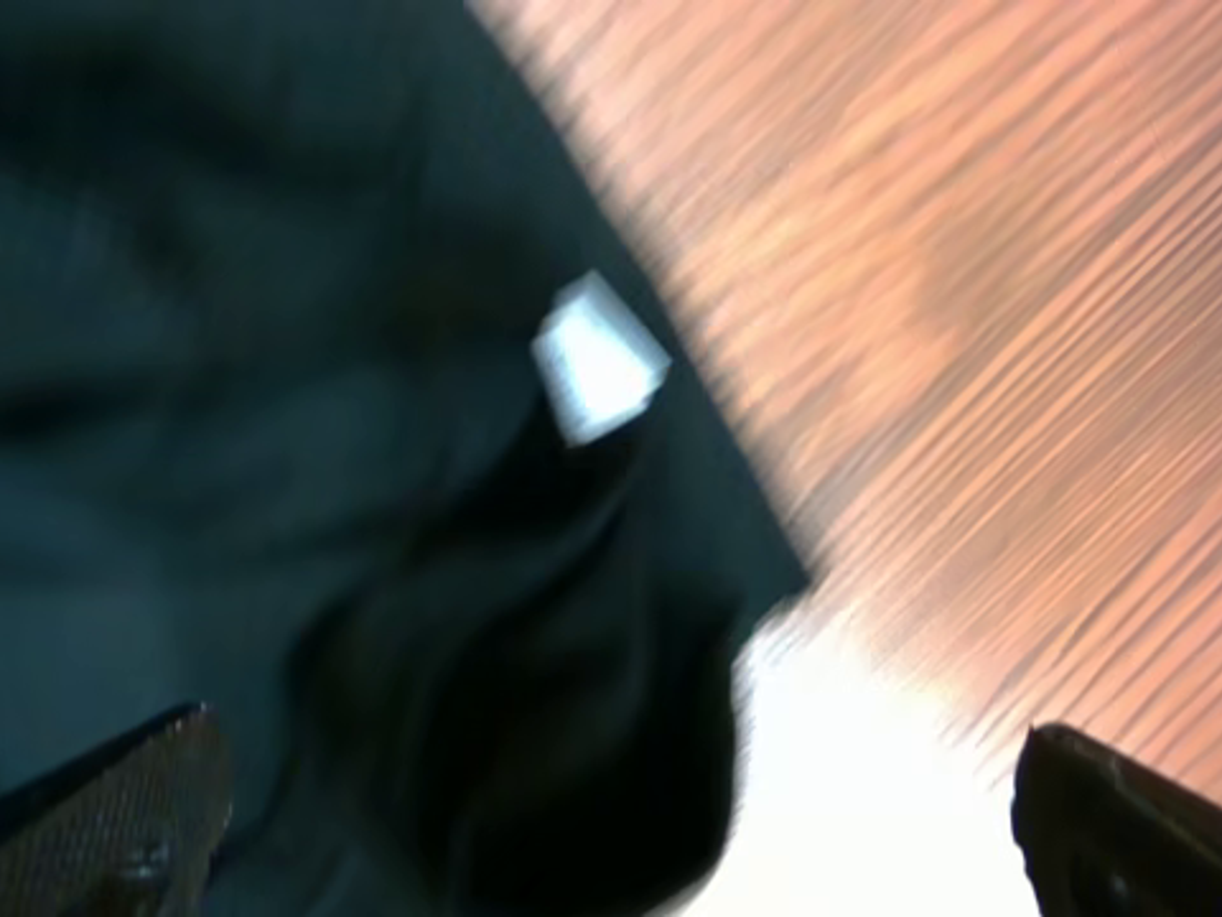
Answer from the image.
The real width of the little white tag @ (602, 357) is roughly 0.03 meters.
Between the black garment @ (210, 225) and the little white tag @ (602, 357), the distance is 0.10 meters.
